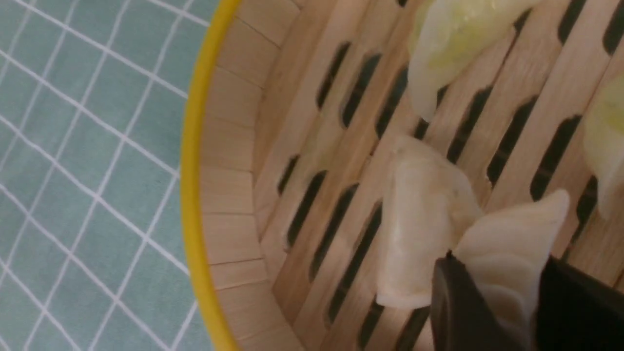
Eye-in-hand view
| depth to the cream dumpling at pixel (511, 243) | 10.5 centimeters |
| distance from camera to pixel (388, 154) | 16.6 centimeters |
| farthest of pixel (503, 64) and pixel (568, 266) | Pixel (503, 64) |
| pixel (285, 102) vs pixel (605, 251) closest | Pixel (605, 251) |
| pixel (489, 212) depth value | 14.8 centimeters |
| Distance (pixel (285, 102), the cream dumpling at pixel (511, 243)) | 11.1 centimeters |
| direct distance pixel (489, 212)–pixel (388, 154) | 4.1 centimeters |
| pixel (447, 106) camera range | 15.8 centimeters |
